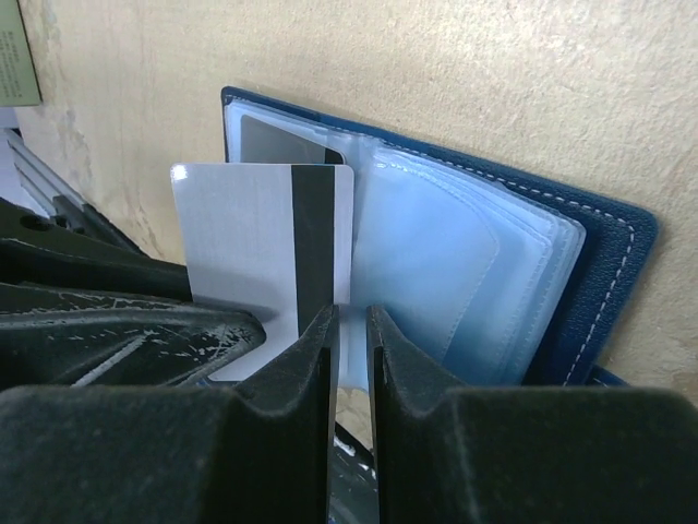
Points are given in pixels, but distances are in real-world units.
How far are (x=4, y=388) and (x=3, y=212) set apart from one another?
0.187 feet

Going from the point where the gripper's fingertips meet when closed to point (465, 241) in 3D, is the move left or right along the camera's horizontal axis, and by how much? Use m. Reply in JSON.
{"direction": "right", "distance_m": 0.029}

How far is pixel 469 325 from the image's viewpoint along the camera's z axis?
118 mm

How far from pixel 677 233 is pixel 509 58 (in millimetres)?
53

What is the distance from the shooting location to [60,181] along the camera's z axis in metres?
0.44

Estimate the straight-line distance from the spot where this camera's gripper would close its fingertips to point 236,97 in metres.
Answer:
0.10

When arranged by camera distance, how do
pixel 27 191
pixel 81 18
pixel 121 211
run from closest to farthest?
pixel 81 18, pixel 121 211, pixel 27 191

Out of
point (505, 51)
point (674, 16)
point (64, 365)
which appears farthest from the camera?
point (64, 365)

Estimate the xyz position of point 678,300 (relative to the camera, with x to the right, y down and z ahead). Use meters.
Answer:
(0.069, 0.007, 0.090)

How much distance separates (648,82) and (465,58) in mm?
41

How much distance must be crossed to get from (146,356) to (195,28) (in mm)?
142

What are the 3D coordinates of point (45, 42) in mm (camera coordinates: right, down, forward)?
(-247, -179, 337)

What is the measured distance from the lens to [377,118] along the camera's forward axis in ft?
0.43

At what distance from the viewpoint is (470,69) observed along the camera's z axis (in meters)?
0.11

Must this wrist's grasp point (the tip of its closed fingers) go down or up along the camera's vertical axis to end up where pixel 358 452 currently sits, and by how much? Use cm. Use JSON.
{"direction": "down", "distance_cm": 6.8}

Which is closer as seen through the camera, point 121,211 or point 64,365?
point 64,365

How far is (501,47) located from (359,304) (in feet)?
0.28

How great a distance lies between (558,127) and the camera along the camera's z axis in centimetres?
9.6

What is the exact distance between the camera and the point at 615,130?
8.9 centimetres

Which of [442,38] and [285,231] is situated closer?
[442,38]

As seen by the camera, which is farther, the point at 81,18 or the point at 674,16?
the point at 81,18

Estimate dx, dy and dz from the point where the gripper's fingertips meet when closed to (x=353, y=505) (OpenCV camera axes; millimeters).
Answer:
(0, 101, 60)

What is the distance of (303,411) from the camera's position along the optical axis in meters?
0.06

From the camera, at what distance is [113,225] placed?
0.36 m

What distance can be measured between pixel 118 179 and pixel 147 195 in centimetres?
5.3

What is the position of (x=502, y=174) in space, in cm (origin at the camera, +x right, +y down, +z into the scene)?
(3.6, -2.3, 10.6)

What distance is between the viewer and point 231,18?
6.52 inches
